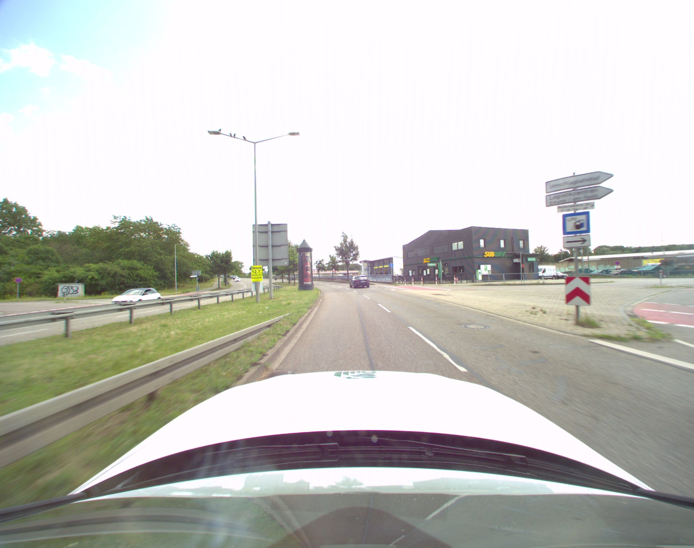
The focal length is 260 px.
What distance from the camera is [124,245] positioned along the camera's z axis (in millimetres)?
49706

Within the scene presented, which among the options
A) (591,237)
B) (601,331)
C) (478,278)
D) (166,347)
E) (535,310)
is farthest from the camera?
(478,278)

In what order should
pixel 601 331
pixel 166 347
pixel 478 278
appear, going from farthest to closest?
pixel 478 278
pixel 601 331
pixel 166 347

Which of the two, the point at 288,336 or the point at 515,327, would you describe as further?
the point at 515,327

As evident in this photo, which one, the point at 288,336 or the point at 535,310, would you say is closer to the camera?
the point at 288,336

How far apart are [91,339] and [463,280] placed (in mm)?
33596

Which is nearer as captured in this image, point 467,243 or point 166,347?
point 166,347

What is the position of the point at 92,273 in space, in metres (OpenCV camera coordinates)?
(-38.92, 0.10, 38.93)

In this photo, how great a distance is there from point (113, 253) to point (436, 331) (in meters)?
63.7

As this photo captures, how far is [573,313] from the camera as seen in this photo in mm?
8510

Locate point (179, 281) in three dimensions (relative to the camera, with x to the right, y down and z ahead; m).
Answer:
(-37.42, 1.94, 56.40)

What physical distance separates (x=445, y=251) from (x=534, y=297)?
25.5 metres

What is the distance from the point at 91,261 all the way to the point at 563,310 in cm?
6961

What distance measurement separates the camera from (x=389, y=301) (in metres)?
14.6

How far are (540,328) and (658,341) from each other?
1.94 m

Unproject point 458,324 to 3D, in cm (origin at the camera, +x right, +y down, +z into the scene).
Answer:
(306, 149, 748)

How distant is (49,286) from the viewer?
3707 cm

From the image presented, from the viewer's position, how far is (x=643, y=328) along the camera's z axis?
6.18 metres

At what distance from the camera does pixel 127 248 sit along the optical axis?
49.3 meters

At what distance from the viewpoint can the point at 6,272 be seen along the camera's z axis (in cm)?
3732

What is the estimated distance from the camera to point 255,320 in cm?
884

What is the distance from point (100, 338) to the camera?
7.23m

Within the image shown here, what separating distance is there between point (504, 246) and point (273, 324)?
37228mm
